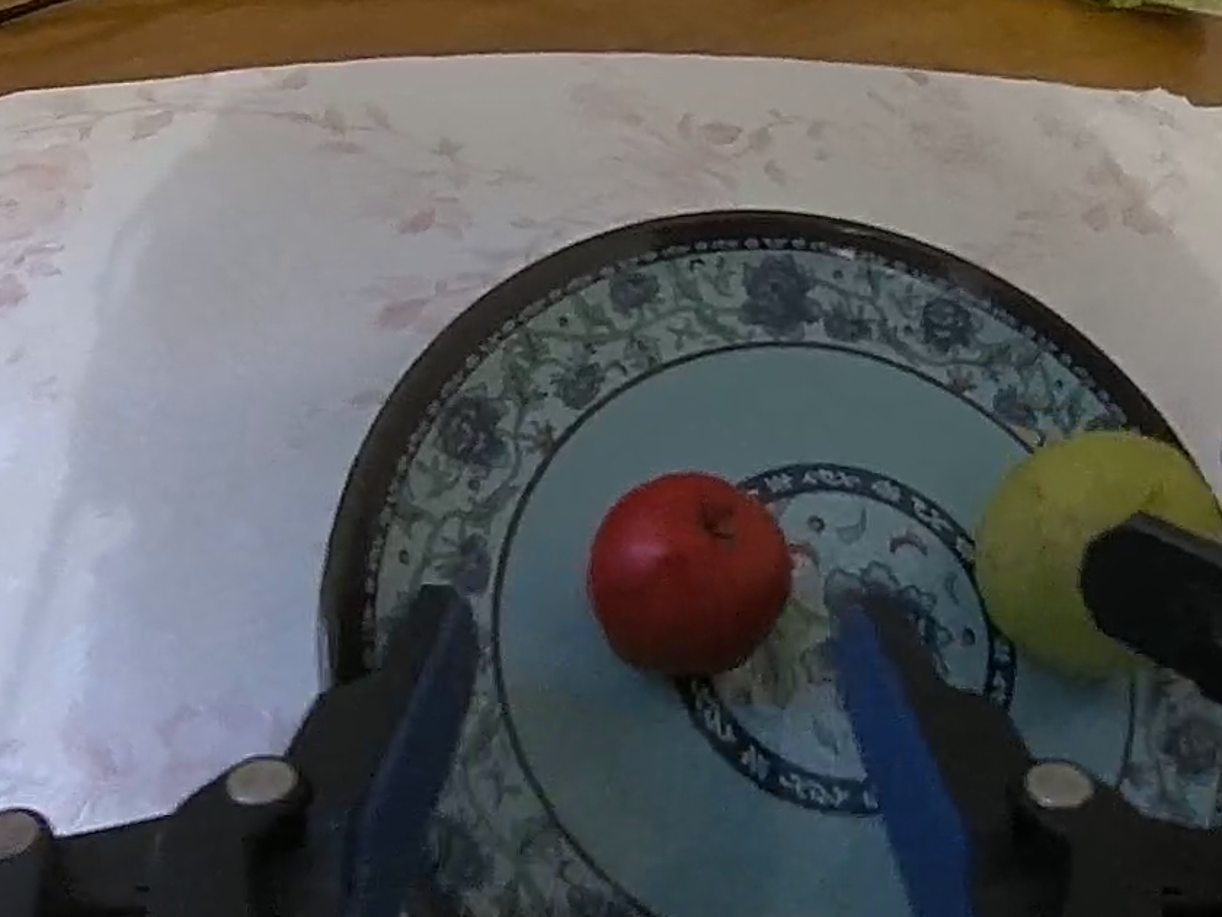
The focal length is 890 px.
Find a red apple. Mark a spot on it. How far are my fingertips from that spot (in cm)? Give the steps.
Where the fingertips would meet: pixel (649, 618), depth ≈ 13.1 cm
Red apple: pixel (691, 566), depth ≈ 12.6 cm
Ahead = object depth − fingertip depth = 12.6 − 13.1 = -0.5 cm
Right of the fingertips ≈ 0.6 cm
Down from the fingertips ≈ -0.9 cm
Straight-line distance = √(ahead² + right² + down²) = √((-0.5)² + 0.6² + (-0.9)²) = 1.2 cm
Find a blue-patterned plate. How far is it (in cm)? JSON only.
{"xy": [659, 868], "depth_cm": 12.2}
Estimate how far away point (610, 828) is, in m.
0.12
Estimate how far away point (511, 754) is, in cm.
12.8
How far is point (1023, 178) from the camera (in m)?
0.26
